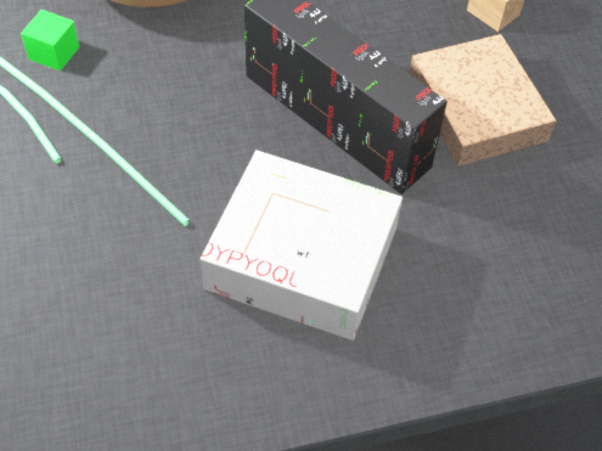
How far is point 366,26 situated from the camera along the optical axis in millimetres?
885

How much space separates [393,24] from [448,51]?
0.256 ft

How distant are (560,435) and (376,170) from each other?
2.897 feet

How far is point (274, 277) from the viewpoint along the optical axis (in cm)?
68.4

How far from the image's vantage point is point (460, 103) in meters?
0.799

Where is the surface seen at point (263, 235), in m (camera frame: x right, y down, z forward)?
(-0.027, 0.007, 0.703)

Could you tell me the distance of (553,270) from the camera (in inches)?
29.36

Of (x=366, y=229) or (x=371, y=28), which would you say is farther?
(x=371, y=28)

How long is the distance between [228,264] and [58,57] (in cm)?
27.2

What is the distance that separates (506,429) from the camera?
1509mm

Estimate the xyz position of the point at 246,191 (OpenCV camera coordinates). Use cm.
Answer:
(-4.1, -2.6, 72.4)

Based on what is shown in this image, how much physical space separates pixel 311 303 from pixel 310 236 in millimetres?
51

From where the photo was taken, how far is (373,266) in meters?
0.691

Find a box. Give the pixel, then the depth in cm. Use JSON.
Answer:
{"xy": [484, 99], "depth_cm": 80.3}

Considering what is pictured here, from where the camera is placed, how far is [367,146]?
772 mm

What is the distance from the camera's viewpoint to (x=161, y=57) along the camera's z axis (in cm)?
85.5
